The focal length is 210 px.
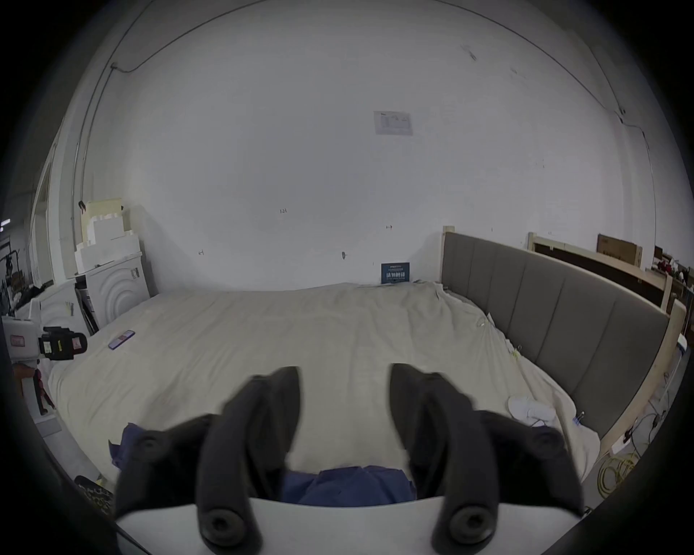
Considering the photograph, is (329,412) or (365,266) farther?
(365,266)

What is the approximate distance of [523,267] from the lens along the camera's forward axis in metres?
0.478

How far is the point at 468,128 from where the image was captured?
3.153ft

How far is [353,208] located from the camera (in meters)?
1.134

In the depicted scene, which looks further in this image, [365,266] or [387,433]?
[365,266]

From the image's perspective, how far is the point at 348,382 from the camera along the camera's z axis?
489 millimetres

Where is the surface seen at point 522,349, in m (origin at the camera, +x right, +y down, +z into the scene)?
(0.528, 0.216, 0.449)

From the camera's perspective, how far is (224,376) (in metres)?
0.483

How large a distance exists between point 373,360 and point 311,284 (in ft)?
2.584

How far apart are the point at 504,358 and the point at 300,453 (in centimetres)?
58.2

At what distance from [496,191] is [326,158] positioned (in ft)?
3.768

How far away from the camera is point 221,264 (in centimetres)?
121.0

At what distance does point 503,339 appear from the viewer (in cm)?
51.4

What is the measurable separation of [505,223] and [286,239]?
58.98 inches

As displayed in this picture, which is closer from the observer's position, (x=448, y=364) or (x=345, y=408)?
(x=345, y=408)

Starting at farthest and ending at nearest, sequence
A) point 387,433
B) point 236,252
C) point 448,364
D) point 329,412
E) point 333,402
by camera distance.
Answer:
point 236,252 > point 448,364 > point 333,402 > point 329,412 > point 387,433

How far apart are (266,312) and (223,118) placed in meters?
1.278

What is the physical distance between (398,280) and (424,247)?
0.267m

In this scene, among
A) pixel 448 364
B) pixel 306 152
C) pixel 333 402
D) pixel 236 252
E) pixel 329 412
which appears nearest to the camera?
pixel 329 412

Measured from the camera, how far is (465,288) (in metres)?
0.849

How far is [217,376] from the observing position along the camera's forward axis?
0.479 metres

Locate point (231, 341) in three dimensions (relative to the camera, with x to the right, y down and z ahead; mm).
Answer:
(-428, 232, 654)

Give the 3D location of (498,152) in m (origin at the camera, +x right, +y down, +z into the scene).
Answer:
(1.055, -0.880, 0.999)
